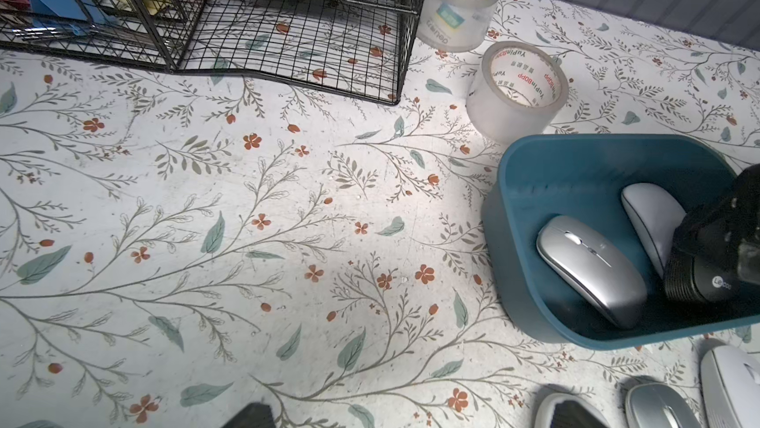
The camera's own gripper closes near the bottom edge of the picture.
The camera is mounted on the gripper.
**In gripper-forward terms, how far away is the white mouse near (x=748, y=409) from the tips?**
Around 9.5 cm.

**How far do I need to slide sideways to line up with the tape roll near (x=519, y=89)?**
Right 13.2 cm.

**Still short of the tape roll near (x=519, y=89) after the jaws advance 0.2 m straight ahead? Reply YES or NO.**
YES.

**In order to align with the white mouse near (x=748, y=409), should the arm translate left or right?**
Right.

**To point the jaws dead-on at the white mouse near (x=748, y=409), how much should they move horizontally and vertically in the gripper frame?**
Right 27.4 cm / down 12.8 cm.

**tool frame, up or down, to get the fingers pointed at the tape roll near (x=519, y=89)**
Up.

